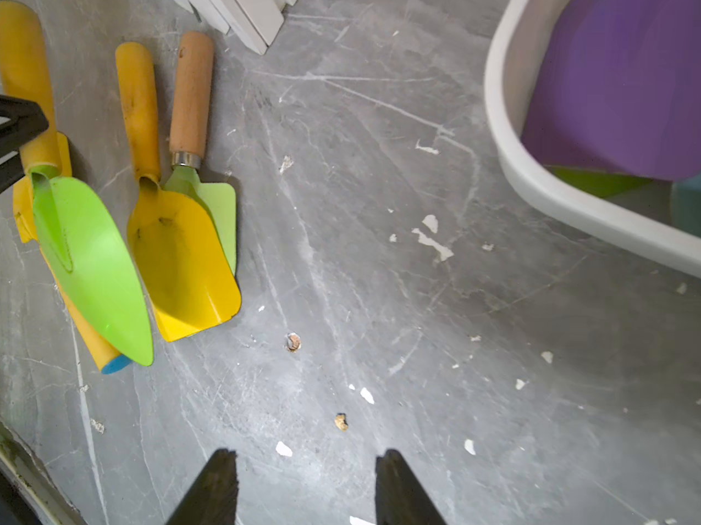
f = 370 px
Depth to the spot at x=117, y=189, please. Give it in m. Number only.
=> 0.264
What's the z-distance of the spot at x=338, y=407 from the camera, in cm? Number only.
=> 21.3
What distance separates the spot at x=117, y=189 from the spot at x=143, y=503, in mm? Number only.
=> 212
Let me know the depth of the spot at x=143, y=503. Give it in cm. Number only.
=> 23.6
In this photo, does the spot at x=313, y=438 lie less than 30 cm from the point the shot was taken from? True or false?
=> True.
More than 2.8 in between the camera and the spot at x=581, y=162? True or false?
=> True.
